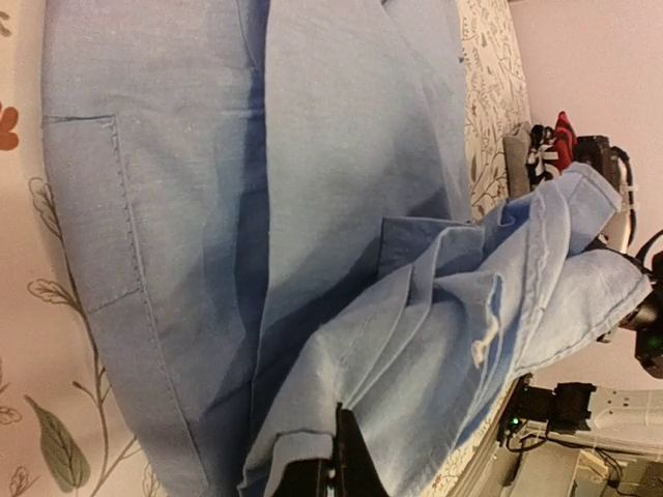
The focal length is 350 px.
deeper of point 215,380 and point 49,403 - point 215,380
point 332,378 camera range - 3.5 inches
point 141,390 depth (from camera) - 3.6 inches
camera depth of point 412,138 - 6.9 inches
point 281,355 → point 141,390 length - 2.0 inches
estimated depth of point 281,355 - 4.8 inches
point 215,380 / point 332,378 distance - 1.7 inches
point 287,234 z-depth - 4.8 inches
